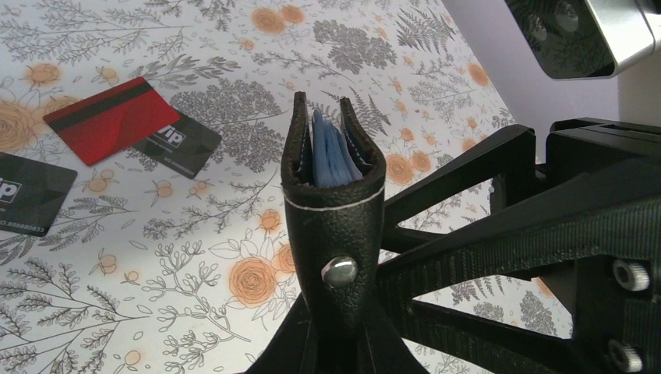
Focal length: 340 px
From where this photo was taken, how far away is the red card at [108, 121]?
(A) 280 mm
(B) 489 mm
A

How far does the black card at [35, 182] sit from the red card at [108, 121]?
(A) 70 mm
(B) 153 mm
A

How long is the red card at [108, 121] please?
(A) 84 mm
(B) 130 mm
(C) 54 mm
A

